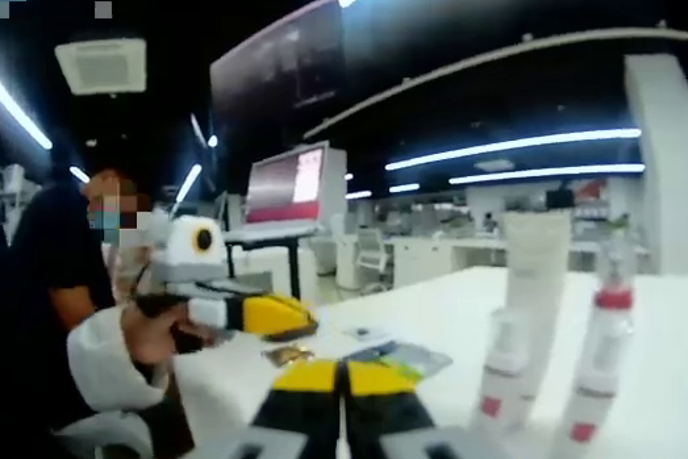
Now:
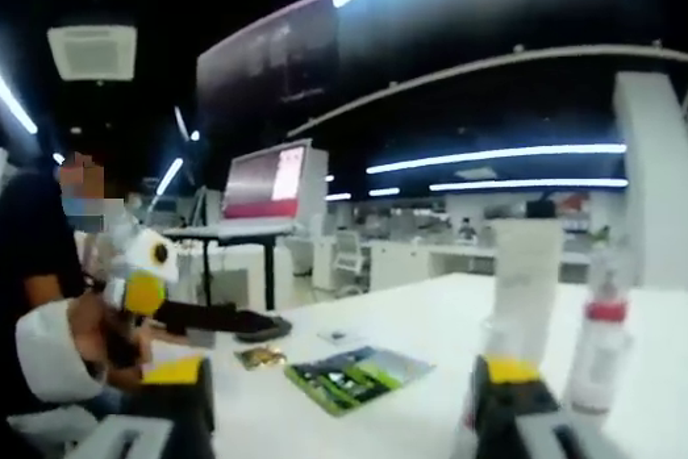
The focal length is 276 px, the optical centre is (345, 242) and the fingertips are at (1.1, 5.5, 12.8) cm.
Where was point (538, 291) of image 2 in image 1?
[545, 284]
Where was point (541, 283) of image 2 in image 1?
[547, 276]
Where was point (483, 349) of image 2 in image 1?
[491, 341]
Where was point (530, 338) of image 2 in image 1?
[537, 328]
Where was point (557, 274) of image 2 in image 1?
[565, 265]
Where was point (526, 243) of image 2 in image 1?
[532, 239]
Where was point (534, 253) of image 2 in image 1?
[539, 248]
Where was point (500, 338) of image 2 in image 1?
[508, 330]
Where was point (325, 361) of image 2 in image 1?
[351, 356]
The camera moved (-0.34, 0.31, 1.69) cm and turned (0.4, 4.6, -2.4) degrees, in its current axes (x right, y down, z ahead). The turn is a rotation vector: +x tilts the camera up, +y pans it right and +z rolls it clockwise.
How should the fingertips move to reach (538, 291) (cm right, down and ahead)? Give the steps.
Same point in image 1: (545, 284)
Lens distortion: too large to triangulate
Depth ≈ 16.5 cm
Right of the camera ≈ 14.3 cm
Down from the camera ≈ 3.6 cm
From the fingertips = (right, down, depth) - fingertips = (14.3, 3.6, 16.5) - (1.1, 5.5, 12.8) = (13.2, -1.9, 3.7) cm
Would the fingertips close on that exact spot? no
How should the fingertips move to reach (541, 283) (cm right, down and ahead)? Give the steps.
Same point in image 1: (547, 276)
Lens distortion: too large to triangulate
Depth ≈ 16.4 cm
Right of the camera ≈ 14.4 cm
Down from the camera ≈ 3.0 cm
From the fingertips = (right, down, depth) - fingertips = (14.4, 3.0, 16.4) - (1.1, 5.5, 12.8) = (13.3, -2.5, 3.6) cm
Would the fingertips close on that exact spot? no
